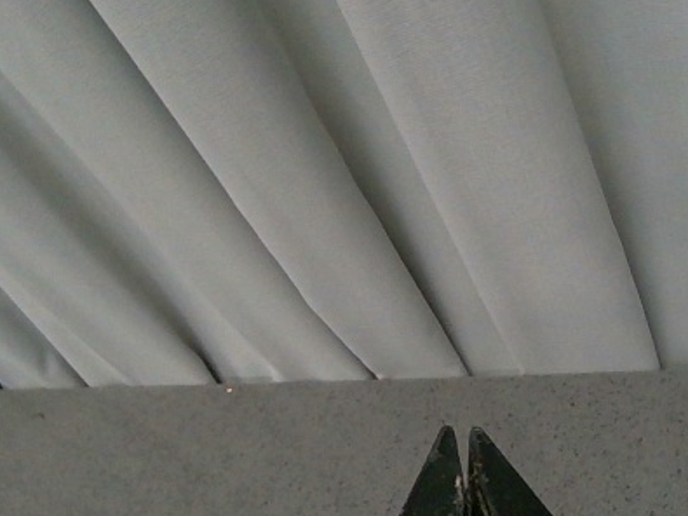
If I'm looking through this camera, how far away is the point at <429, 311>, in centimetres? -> 50.1 cm
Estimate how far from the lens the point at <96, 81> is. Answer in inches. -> 16.4 in
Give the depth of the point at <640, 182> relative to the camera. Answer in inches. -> 15.0 in
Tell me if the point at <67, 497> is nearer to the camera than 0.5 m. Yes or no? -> no
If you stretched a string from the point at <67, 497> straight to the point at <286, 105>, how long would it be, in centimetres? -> 46.7 cm
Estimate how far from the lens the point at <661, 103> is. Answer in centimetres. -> 34.1 cm
